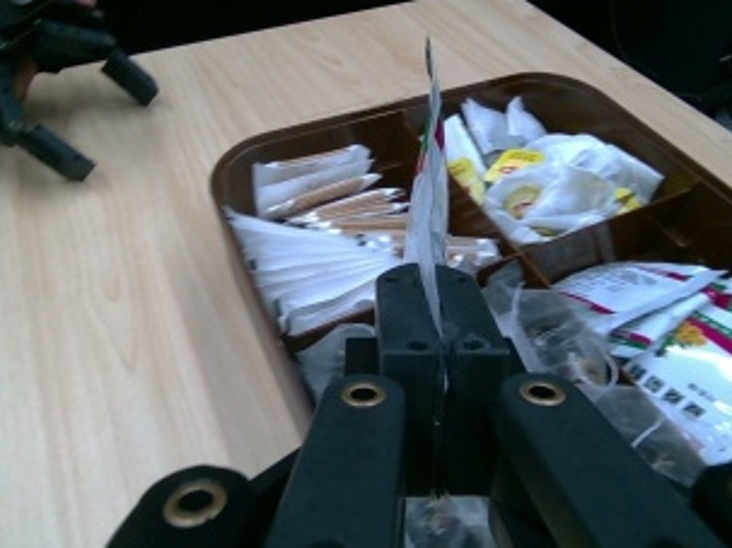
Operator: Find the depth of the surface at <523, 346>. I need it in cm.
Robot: roughly 22 cm
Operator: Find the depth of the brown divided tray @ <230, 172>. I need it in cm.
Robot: roughly 28 cm
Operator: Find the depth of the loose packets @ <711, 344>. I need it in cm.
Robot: roughly 23 cm
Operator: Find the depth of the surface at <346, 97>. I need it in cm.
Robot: roughly 43 cm
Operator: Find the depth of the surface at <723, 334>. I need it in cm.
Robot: roughly 23 cm
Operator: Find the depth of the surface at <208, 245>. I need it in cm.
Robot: roughly 32 cm
